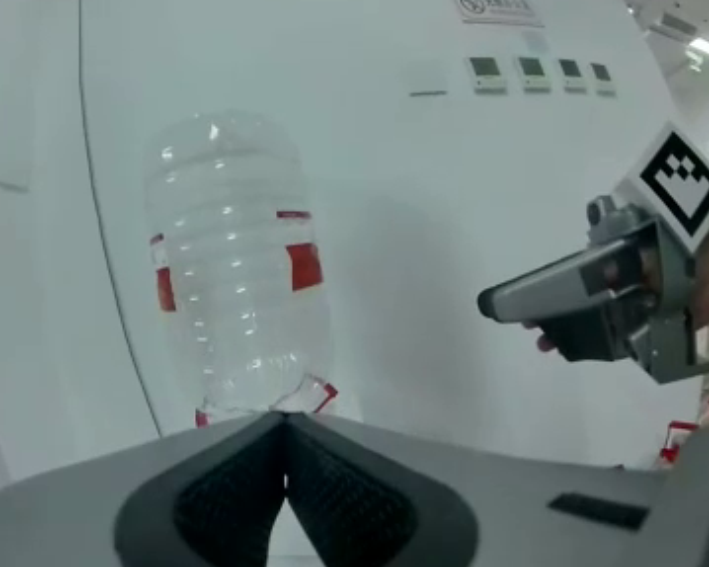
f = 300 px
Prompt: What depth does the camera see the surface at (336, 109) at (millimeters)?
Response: 562

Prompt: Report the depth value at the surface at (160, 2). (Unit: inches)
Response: 18.9

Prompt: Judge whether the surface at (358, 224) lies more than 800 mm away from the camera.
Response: Nope.

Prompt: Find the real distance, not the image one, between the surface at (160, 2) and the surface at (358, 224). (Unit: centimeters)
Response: 78.6

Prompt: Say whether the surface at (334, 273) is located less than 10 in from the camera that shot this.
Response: Nope.

